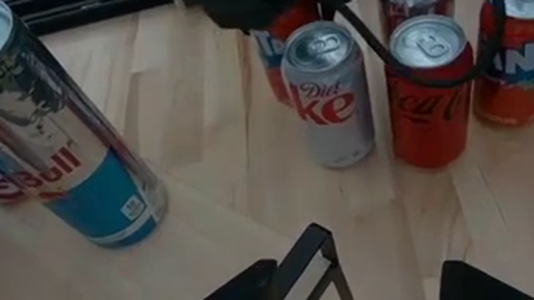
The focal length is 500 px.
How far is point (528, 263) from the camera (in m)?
0.387
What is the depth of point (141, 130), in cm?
53.9
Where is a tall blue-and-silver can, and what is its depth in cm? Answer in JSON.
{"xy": [28, 118], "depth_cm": 20.1}
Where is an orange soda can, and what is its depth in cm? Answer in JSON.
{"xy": [523, 48], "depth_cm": 36.9}
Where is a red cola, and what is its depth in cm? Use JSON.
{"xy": [427, 92], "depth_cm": 36.1}
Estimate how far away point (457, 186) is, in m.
0.433
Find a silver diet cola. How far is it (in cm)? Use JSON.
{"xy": [330, 93], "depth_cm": 37.7}
